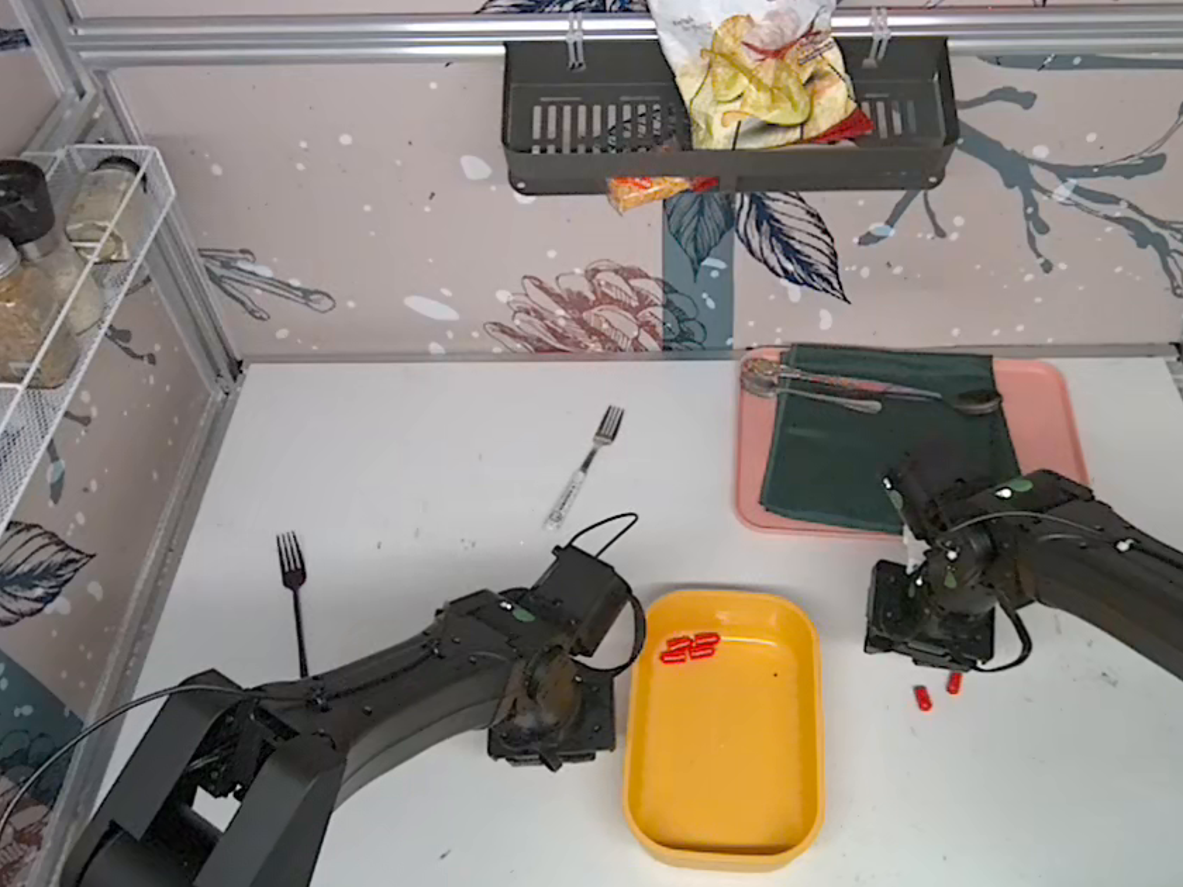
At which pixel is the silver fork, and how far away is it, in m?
(609, 430), 1.158 m
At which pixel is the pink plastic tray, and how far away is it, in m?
(1041, 401), 1.179 m
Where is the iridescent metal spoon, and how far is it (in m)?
(769, 379), 1.205 m
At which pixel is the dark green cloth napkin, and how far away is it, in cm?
(855, 469), 111.9 cm
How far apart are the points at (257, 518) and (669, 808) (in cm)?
54.8
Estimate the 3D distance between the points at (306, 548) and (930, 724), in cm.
64.5
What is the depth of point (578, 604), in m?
0.735
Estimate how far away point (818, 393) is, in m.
1.189
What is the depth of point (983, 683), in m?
0.961
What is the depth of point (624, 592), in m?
0.775
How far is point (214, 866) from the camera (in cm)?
45.2
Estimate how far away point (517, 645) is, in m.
0.640
